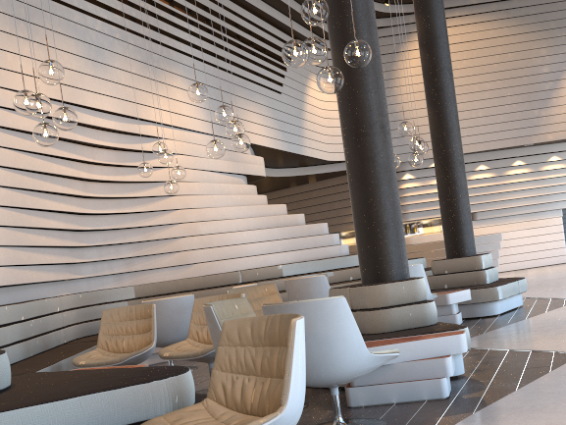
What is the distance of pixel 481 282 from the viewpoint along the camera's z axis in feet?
33.8

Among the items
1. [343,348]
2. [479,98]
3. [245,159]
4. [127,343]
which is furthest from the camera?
[479,98]

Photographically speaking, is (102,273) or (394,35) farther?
(394,35)

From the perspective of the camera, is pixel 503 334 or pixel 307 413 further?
pixel 503 334

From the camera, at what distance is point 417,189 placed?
19.2 m

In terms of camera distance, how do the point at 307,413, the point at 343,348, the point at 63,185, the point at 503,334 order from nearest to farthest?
the point at 343,348, the point at 307,413, the point at 503,334, the point at 63,185

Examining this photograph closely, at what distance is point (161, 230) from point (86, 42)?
2.58 metres

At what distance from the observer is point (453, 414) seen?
187 inches

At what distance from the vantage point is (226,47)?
13607 millimetres

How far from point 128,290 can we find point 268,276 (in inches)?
74.4

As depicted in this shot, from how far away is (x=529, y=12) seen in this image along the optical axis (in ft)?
60.5

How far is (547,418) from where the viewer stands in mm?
4279

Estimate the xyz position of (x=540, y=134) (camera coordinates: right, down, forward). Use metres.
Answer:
(5.47, -1.64, 18.35)

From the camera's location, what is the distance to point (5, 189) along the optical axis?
26.5 ft

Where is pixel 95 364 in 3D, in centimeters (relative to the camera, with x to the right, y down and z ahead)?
(-150, 122, 693)

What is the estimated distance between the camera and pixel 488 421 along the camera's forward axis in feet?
14.5

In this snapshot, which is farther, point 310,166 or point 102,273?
point 310,166

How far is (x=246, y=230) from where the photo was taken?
12.0m

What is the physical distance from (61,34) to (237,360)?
6421 millimetres

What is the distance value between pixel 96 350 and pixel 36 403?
4.04 m

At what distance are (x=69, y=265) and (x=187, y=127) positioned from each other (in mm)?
2735

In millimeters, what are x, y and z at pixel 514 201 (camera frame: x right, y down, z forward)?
(5286, -245, 19611)

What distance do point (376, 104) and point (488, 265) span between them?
15.4ft
